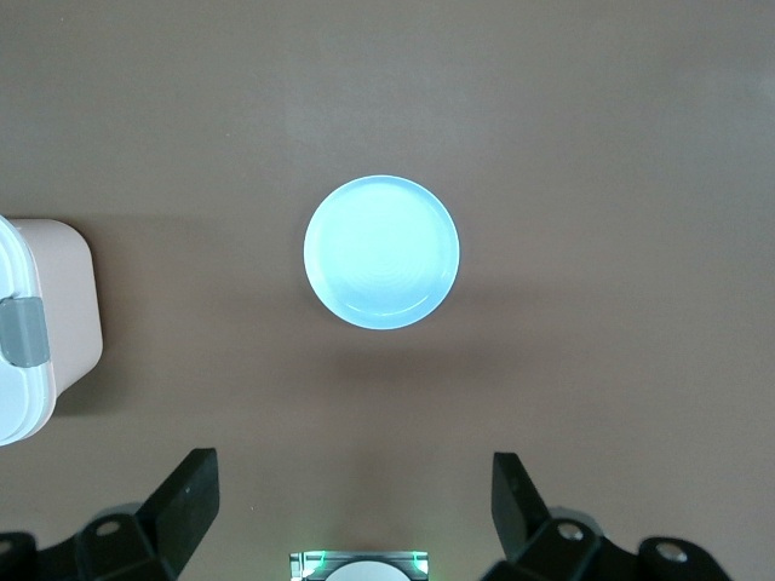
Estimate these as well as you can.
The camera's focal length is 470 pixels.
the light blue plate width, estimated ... 7.3 inches
